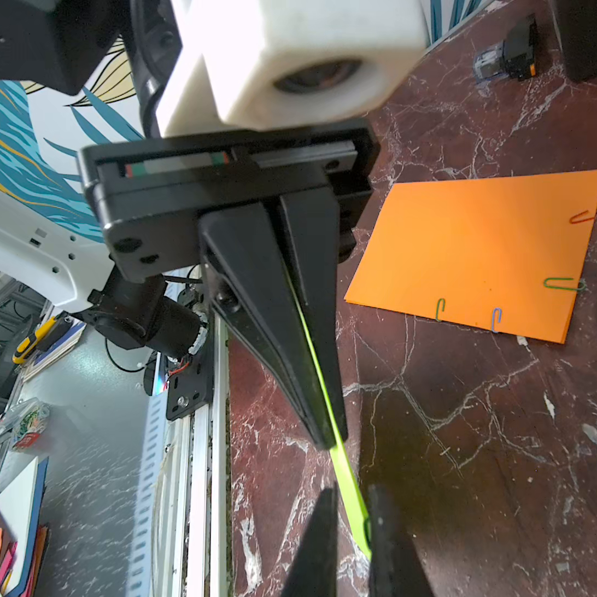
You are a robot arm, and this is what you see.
**Relative to the green paperclip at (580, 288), is steering to the left a move toward or away from it?
a. toward
b. away from**
b

**If I poke the green paperclip on its left side, will it slide toward the centre of the photo?
a. no
b. yes**
a

